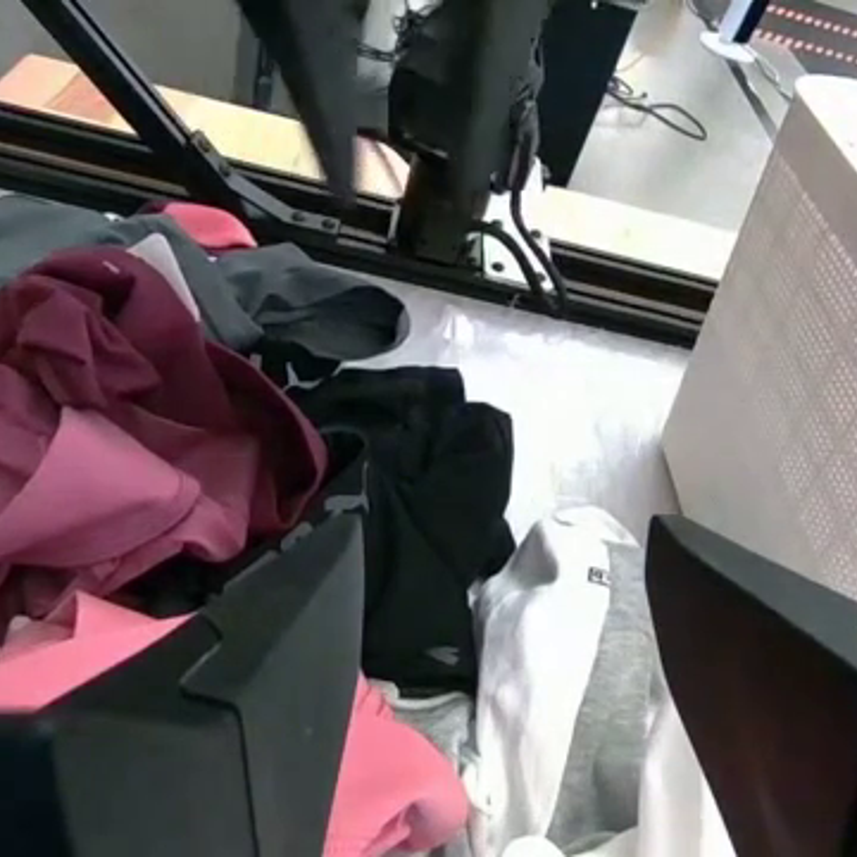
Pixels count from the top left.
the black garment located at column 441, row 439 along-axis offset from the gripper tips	259 mm
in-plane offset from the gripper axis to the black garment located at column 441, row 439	left 6 mm; down 85 mm
